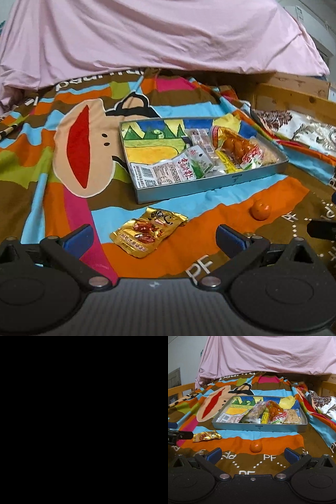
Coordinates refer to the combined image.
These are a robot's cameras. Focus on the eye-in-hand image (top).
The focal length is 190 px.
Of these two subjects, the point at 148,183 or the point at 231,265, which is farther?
the point at 148,183

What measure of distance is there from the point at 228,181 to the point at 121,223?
20.4 centimetres

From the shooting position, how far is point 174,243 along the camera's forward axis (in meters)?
0.22

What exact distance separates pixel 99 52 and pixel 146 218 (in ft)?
2.15

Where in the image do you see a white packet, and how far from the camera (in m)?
(174, 170), 0.360 m

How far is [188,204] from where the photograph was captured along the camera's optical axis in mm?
302

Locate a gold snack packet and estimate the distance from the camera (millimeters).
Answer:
(147, 231), 236 millimeters

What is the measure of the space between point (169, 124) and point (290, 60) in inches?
26.69

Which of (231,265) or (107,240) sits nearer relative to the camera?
(231,265)

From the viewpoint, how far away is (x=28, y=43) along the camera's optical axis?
0.53m

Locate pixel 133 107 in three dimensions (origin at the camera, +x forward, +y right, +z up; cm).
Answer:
(52.4, -9.7, 17.4)

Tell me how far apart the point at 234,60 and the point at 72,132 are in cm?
66.3

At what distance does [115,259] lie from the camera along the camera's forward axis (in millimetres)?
193

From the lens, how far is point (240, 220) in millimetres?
269

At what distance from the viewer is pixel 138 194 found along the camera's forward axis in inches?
11.44

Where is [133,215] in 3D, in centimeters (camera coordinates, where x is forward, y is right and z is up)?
(26.7, -5.0, -6.9)

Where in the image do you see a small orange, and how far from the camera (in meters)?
(260,210), 0.270 meters

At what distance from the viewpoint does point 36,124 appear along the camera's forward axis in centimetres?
39.3

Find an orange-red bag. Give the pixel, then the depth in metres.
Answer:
[239, 147], 0.389 metres

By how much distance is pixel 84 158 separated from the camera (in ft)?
1.18

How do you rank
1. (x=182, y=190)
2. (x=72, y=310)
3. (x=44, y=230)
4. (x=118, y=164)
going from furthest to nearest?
(x=118, y=164)
(x=182, y=190)
(x=44, y=230)
(x=72, y=310)

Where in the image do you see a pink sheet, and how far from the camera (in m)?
[154,39], 0.619 m

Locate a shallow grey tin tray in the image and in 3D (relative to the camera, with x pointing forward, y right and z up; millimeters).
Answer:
[205,185], at (326, 65, -29)
